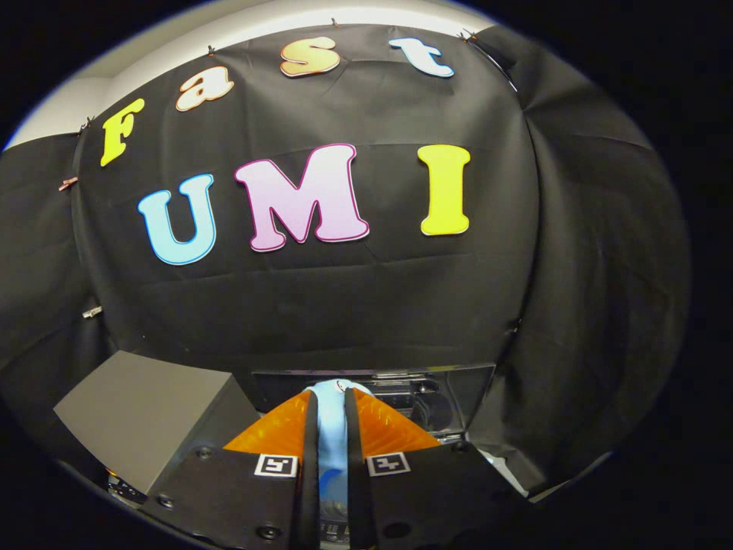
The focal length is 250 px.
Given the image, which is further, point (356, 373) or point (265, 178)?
point (265, 178)

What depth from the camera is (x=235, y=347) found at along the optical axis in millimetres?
822

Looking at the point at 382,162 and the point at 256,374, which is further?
the point at 382,162

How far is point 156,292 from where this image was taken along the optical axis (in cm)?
70.3

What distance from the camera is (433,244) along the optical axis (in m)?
0.749

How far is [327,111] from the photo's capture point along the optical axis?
57.6cm

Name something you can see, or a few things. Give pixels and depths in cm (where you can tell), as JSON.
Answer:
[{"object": "washer", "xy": [450, 397], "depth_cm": 33.3}, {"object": "pale blue cloth", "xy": [332, 435]}]

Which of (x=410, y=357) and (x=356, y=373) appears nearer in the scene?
(x=356, y=373)

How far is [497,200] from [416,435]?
0.830 metres

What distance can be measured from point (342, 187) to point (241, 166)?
12.33 inches

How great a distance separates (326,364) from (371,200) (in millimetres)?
681

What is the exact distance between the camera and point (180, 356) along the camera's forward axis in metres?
0.826

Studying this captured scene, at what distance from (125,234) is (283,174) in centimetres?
68.0

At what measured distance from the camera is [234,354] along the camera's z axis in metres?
0.836

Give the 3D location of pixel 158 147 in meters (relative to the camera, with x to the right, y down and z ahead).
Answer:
(-0.685, -0.530, 0.517)

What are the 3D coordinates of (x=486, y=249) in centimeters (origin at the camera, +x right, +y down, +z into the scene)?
(40.3, -10.0, 76.6)

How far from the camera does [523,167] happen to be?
672 millimetres

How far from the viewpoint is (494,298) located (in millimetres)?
833
